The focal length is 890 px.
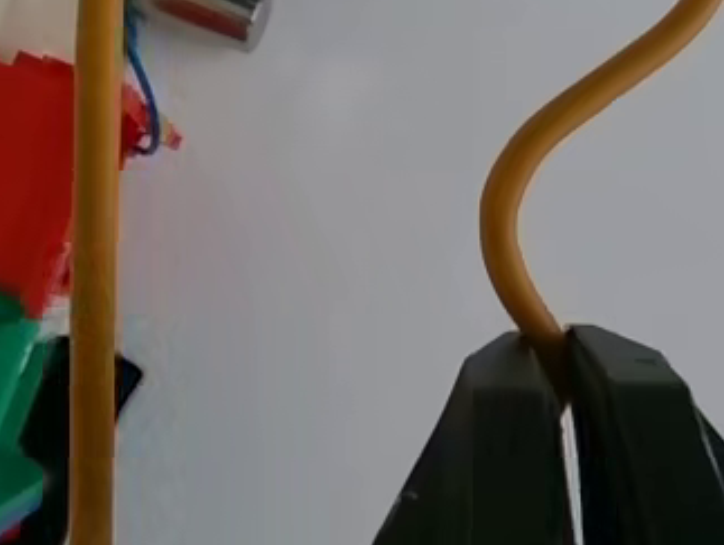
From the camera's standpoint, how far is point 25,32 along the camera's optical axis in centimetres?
50.0

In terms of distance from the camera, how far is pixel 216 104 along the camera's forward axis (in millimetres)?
655

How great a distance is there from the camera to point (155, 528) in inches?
25.07

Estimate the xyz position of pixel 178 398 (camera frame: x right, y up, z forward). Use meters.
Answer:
(-0.128, -0.089, 0.644)

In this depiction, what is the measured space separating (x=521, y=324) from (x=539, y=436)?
0.025m

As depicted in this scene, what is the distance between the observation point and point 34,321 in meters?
0.448

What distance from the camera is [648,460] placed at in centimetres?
6.8

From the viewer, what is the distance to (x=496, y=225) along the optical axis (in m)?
0.098

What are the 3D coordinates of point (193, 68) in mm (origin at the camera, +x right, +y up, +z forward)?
(-119, 147, 656)

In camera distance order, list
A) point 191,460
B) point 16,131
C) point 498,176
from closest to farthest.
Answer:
point 498,176, point 16,131, point 191,460

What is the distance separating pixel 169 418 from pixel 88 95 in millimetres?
565

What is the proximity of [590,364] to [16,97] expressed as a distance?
0.425 meters

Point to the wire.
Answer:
(95, 189)

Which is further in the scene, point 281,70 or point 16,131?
point 281,70

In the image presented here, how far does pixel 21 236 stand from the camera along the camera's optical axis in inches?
17.73

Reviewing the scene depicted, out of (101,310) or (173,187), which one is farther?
(173,187)

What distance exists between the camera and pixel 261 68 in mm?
656

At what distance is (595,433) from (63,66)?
43.8 cm
